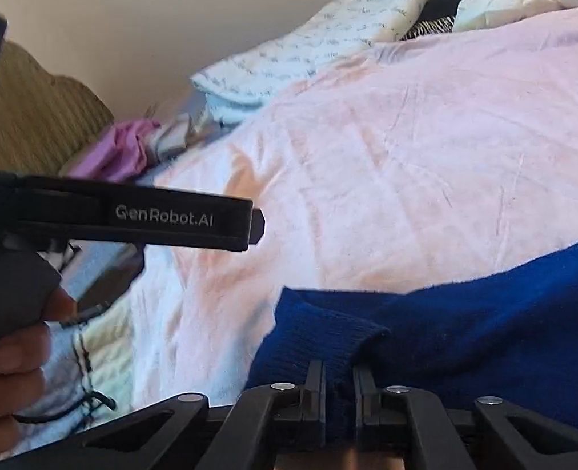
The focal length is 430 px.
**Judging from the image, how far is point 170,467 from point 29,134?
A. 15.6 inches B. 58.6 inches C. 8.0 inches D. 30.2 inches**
B

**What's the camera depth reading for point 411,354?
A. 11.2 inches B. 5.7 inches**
B

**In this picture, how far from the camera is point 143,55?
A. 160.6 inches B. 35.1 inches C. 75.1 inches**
C

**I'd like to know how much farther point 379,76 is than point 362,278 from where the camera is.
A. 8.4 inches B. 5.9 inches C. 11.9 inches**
C

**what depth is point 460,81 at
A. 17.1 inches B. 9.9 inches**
A

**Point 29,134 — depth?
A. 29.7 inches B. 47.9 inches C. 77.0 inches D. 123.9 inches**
B

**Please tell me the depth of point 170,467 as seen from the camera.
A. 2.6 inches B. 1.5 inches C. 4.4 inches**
A

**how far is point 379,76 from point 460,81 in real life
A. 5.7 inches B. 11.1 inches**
A

